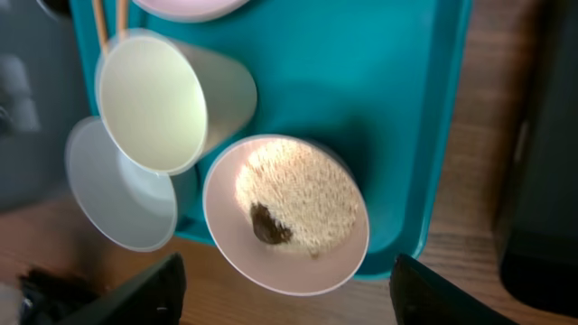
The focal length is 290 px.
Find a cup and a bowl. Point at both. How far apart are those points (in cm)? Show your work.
Cup: at (177, 90), depth: about 16.0 cm
Bowl: at (293, 274), depth: about 22.6 cm
Gap across the image: about 14.2 cm
Depth gap = 22.6 - 16.0 = 6.6 cm
Total distance = sqrt(gap across the image^2 + depth gap^2) = sqrt(14.2^2 + 6.6^2) = 15.7 cm
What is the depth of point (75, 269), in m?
0.396
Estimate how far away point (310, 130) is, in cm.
22.0
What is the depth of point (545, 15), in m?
0.158
